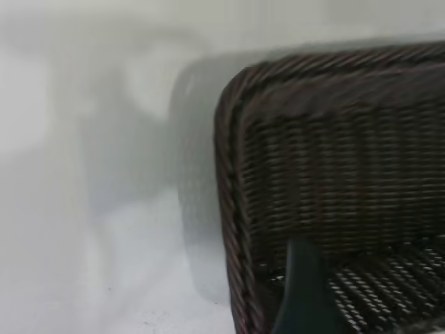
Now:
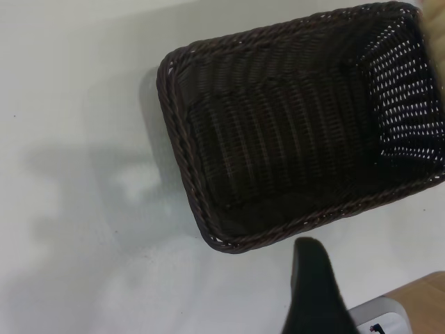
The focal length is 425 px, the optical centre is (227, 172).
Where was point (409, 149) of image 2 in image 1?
out of view
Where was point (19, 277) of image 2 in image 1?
out of view
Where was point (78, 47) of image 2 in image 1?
[90, 12]
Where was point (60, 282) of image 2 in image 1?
out of view
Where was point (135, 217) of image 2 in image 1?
[140, 269]
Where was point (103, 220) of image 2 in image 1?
[95, 270]
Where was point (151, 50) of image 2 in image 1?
[200, 32]
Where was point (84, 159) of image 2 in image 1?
[79, 183]
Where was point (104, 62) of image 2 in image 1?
[128, 41]
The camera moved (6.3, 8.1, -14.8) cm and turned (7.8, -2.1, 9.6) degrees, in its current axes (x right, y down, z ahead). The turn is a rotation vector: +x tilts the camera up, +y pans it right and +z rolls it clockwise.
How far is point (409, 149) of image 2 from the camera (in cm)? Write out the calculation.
Same point in image 1: out of view, so can't triangulate
Estimated depth ~ 49.2 cm
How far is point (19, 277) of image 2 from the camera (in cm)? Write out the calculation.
Same point in image 1: out of view, so can't triangulate
Estimated depth ~ 43.7 cm
